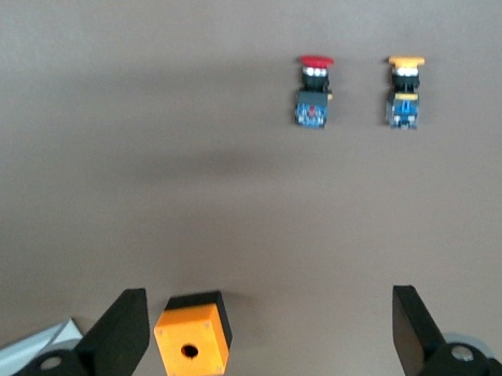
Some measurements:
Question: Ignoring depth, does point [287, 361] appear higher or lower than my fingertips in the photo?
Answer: Point [287, 361] is lower in the photo.

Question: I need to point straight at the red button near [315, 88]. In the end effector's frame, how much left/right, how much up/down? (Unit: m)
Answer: Move 0.033 meters to the right and 0.084 meters up.

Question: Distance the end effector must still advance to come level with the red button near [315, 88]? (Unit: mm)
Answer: 308 millimeters more.

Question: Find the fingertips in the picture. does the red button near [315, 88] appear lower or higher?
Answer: The red button near [315, 88] is higher in the picture.

